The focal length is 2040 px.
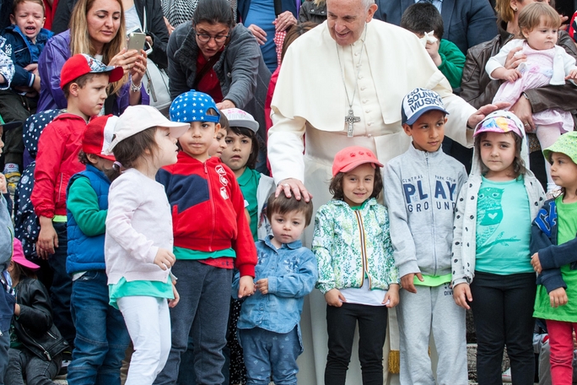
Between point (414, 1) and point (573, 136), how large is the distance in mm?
3735

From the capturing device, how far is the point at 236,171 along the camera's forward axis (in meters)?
12.9

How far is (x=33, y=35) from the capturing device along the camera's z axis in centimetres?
1566

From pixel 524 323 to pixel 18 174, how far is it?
164 inches

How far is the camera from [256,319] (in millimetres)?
11548

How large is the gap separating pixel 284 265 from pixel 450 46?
319 cm

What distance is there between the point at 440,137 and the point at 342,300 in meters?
1.18

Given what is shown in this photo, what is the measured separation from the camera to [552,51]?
44.1ft

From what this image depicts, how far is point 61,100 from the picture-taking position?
1361 cm

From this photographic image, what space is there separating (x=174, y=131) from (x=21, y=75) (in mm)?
4106

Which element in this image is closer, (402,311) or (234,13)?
(402,311)

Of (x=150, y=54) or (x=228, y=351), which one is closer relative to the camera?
(x=228, y=351)

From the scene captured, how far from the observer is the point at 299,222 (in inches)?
467

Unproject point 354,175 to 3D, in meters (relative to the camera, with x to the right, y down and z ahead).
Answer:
(0.39, -0.10, 11.98)

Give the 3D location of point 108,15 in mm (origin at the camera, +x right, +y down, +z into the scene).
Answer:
(-1223, -1200, 13864)

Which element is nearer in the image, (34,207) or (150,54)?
(34,207)

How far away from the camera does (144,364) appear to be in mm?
10197

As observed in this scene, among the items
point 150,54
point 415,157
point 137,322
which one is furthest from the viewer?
point 150,54

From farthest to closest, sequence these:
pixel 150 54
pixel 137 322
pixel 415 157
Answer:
1. pixel 150 54
2. pixel 415 157
3. pixel 137 322

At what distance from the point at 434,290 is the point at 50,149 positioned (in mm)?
2430

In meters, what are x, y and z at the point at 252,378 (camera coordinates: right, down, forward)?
(-0.20, 1.05, 11.49)

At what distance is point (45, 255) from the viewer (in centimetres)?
1237

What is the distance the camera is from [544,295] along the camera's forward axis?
11.5 meters
